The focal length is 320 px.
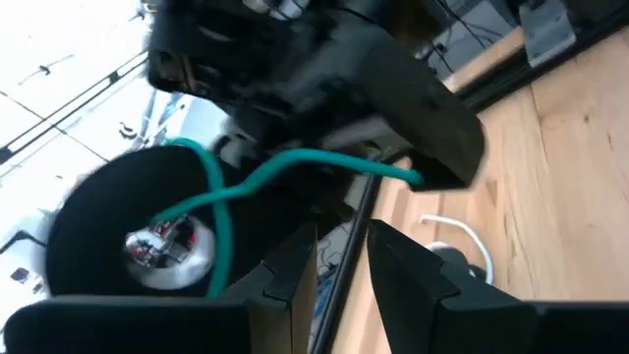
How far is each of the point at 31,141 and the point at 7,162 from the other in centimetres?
24.7

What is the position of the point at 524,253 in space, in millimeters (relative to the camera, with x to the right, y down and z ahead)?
(181, 64, 275)

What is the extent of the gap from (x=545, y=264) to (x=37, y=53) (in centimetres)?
388.0

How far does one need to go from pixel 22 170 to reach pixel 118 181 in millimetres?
3442

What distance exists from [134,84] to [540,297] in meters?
3.917

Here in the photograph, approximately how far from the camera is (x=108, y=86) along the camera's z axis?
10.296ft

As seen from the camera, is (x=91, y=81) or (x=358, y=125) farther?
(x=91, y=81)

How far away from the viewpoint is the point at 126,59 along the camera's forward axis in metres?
3.281

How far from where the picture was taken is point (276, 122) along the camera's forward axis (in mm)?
141

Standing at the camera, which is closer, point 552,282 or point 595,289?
point 595,289

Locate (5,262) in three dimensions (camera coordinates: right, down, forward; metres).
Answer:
(-2.231, 0.586, 2.258)

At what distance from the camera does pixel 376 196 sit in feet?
1.845

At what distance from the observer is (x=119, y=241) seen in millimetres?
91

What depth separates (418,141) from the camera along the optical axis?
83 millimetres

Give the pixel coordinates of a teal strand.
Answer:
(299, 155)

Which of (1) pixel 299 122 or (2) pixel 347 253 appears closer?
(1) pixel 299 122

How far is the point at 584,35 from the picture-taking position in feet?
1.161

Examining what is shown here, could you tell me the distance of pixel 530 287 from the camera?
253mm

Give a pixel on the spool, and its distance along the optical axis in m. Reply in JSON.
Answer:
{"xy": [109, 216], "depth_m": 0.091}
